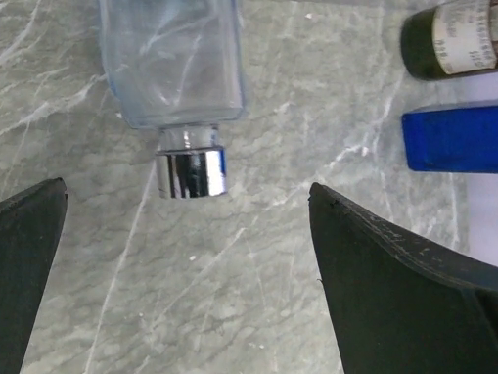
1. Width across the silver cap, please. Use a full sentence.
A gripper closing on the silver cap needs an opening of about 0.021 m.
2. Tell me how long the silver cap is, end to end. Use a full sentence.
Taking its longest dimension, the silver cap measures about 0.031 m.
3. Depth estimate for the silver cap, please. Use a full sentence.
The silver cap sits 0.191 m from the camera.
